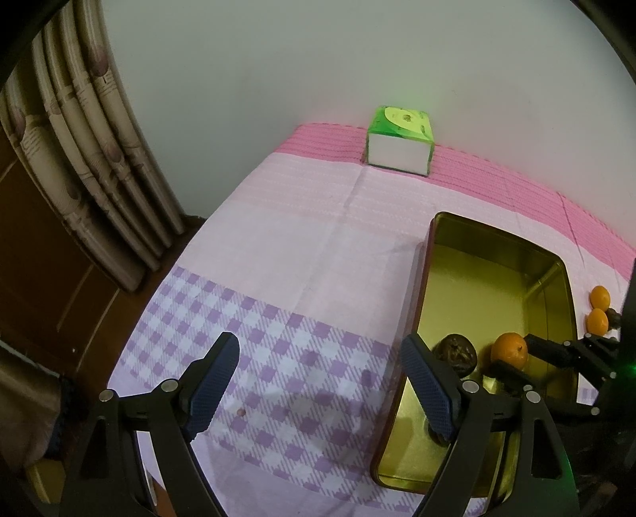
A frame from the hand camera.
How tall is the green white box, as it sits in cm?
6.3 cm
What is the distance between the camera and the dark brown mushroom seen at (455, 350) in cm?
16.2 cm
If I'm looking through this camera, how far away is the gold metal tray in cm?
21.6 cm
